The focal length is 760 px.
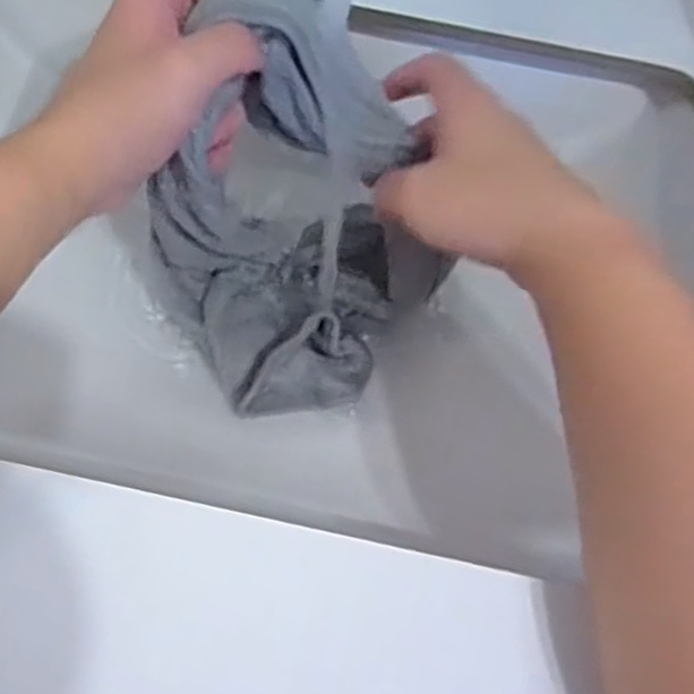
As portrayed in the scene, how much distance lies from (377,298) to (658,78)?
204 mm

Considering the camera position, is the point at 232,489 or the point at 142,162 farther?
the point at 232,489

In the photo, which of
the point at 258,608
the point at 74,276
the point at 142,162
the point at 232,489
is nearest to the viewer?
the point at 258,608

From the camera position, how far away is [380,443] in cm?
45.2

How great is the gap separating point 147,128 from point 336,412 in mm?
210

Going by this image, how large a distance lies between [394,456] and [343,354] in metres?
0.074

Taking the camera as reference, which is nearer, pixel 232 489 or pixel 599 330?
pixel 599 330

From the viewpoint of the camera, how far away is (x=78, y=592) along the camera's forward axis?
274mm

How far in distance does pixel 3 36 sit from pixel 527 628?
1.461ft

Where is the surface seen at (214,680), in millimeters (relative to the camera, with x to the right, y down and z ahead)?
(-51, 127, 280)

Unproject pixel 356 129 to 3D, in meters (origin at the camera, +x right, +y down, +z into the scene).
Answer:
(0.000, -0.108, 0.391)

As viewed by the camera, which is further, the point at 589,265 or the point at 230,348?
the point at 230,348

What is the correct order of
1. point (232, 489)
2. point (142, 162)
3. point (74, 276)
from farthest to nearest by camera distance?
point (74, 276)
point (232, 489)
point (142, 162)

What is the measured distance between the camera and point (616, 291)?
0.331 metres

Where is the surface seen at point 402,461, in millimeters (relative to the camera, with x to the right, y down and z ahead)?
(27, 65, 443)

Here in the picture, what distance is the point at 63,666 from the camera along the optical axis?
0.264m

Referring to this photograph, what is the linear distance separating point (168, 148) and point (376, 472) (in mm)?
210

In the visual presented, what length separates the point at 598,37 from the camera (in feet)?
1.673

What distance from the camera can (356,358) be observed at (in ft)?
1.586

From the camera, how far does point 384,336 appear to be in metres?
0.497

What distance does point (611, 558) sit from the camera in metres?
0.312

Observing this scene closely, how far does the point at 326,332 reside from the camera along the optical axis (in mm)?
468
